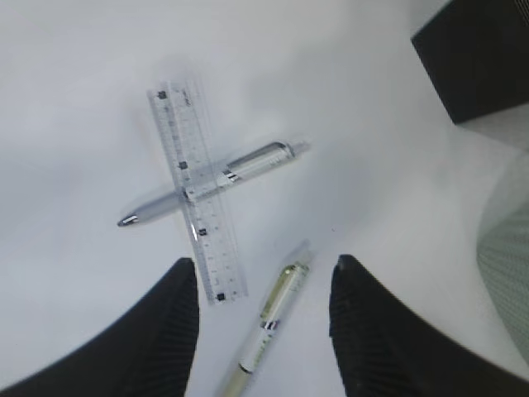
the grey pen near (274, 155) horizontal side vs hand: right
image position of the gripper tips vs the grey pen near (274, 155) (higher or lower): lower
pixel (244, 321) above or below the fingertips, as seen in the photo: below
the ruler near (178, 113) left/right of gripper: left
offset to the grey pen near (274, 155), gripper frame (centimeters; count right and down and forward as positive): (1.2, 3.1, 17.8)
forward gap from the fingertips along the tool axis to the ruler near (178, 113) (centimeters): 19.3
